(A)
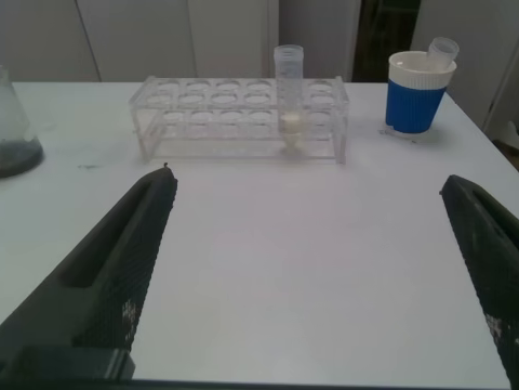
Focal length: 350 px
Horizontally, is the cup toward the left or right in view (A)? right
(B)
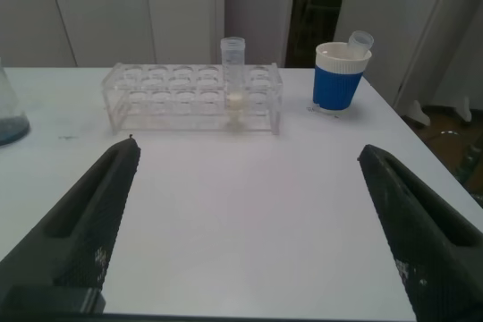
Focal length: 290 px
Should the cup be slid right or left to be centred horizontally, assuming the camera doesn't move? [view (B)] left
